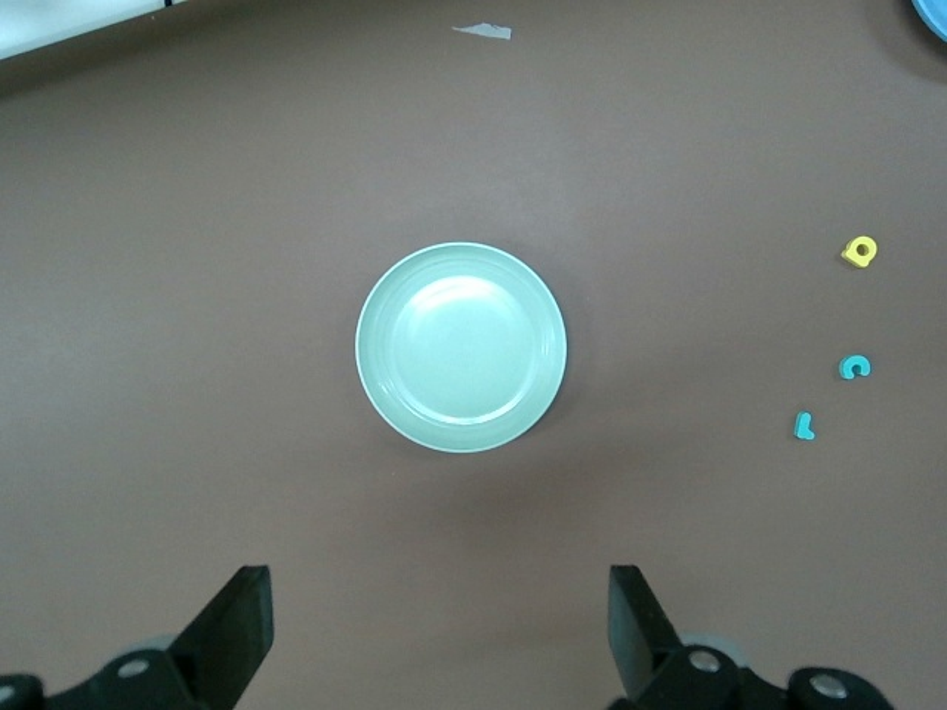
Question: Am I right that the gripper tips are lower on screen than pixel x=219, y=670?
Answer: Nope

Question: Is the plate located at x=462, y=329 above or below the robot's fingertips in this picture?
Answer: Above

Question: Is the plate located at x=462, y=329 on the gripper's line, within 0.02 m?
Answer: Nope

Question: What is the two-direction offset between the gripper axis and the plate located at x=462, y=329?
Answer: Left 0.006 m, up 0.059 m

